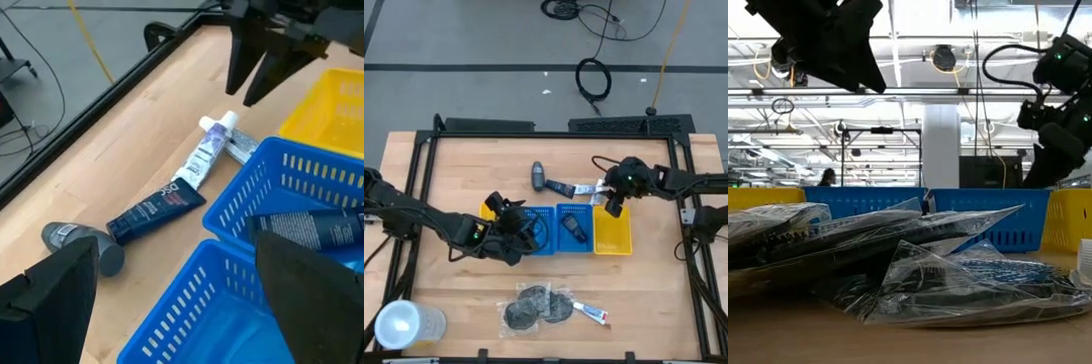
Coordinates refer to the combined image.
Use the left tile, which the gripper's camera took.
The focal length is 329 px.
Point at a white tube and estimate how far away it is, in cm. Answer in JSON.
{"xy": [208, 158], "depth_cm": 35.9}
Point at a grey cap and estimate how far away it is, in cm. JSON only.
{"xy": [111, 259], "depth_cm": 29.8}
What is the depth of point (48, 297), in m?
0.066
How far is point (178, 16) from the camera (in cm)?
287.2
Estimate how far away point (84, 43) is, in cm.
308.2
